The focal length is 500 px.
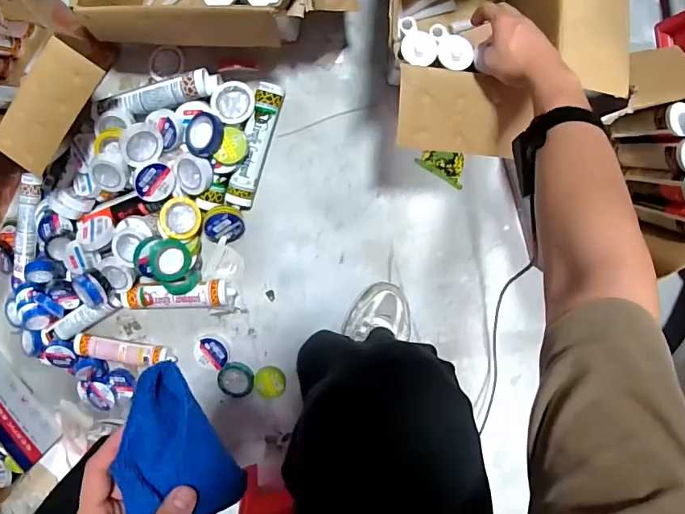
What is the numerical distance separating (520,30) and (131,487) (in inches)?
21.67

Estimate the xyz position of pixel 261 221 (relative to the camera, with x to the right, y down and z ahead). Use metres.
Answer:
(-0.138, -0.061, 0.840)

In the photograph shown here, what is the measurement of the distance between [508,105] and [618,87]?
156 mm

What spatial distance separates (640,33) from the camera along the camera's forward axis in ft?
2.48

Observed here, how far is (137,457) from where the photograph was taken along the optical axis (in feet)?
0.93

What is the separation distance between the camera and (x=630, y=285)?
293mm

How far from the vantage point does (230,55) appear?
2.450ft

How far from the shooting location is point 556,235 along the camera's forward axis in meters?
0.35

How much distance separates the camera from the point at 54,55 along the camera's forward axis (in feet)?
1.83

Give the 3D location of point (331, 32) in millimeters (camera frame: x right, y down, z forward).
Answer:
(-13, -371, 764)

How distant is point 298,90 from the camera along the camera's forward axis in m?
0.79

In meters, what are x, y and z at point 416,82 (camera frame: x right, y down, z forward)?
(0.090, -0.208, 0.566)

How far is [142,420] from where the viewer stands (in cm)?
28.9

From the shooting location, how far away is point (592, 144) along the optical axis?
36.1 centimetres
